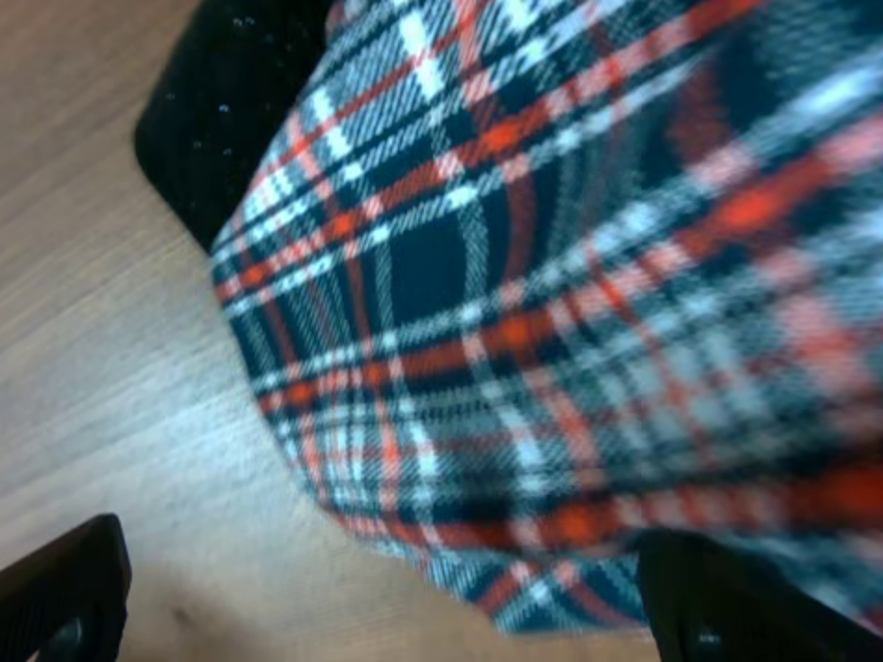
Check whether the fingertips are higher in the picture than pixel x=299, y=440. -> No.
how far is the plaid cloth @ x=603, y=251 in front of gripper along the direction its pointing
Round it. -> Close to 0.01 m.
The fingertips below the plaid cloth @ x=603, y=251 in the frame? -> Yes.
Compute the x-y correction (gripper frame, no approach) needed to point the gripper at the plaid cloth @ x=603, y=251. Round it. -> It's 0.03 m to the right and 0.05 m up in the gripper's frame.
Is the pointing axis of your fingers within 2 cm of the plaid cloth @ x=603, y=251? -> no
